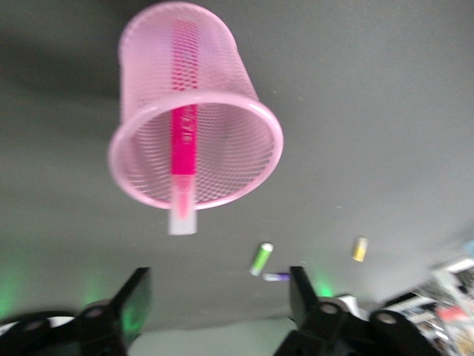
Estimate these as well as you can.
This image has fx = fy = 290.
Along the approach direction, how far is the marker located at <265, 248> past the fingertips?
Around 336 millimeters to go.
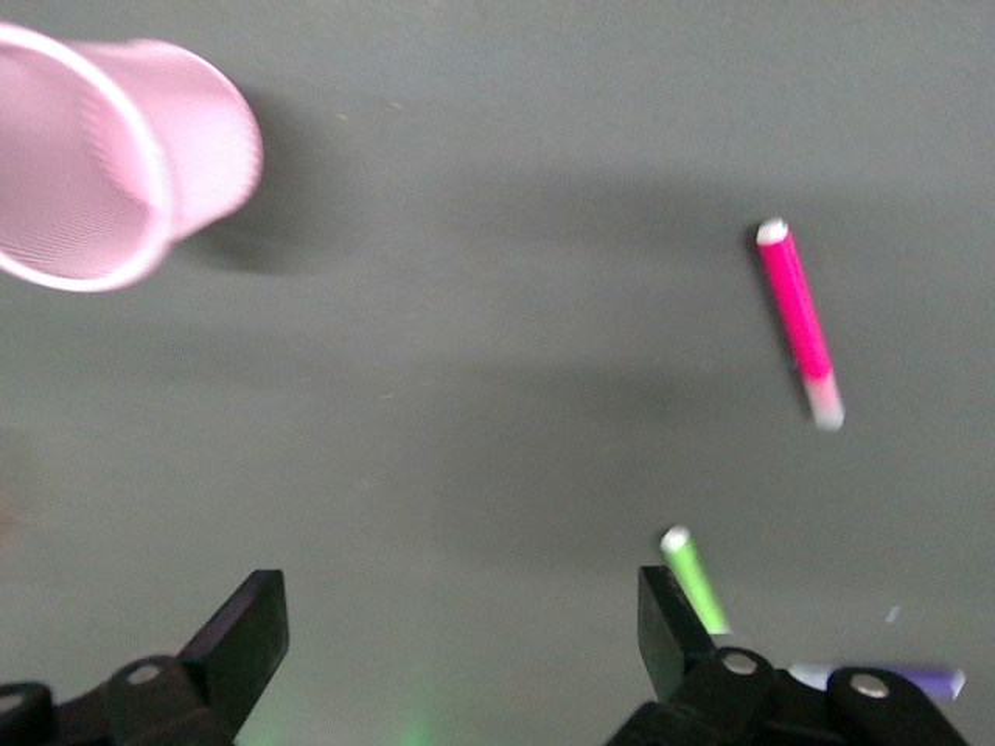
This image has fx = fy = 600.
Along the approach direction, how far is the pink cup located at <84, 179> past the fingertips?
Around 129 millimeters to go.
